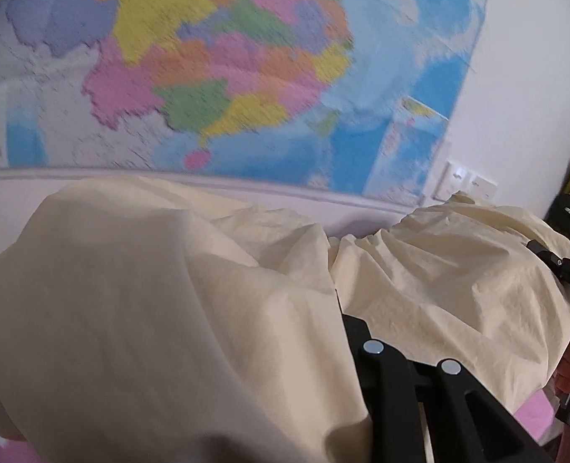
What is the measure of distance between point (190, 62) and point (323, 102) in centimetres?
18.4

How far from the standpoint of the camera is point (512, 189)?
0.54 metres

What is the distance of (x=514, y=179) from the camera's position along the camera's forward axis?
0.52m

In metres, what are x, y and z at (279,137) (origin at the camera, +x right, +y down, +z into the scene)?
(-0.009, -0.129, 0.340)

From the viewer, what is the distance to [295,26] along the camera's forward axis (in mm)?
243

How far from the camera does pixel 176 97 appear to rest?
0.901 ft

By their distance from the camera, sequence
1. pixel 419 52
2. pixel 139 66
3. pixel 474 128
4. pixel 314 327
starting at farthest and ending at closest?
pixel 474 128
pixel 419 52
pixel 139 66
pixel 314 327

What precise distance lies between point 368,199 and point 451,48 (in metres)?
0.32

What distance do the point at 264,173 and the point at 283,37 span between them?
19.5cm

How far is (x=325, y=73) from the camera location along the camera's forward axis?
11.48 inches

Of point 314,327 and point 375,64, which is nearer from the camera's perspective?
point 314,327

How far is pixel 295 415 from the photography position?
0.06m

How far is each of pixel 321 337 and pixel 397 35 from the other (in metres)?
0.39

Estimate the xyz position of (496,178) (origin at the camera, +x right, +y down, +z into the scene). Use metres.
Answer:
(0.538, -0.141, 0.491)

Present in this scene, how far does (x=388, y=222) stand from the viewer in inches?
19.10

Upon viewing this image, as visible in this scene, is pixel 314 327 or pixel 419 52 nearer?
pixel 314 327

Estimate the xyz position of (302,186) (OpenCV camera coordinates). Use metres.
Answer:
(0.027, -0.069, 0.396)

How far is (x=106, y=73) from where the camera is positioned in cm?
22.4

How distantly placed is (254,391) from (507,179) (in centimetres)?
78.7

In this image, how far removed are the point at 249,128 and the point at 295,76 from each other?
0.09 m

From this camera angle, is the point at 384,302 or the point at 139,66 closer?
the point at 384,302

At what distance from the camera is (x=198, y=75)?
10.40 inches

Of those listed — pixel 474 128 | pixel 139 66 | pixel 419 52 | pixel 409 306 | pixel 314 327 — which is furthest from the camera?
pixel 474 128
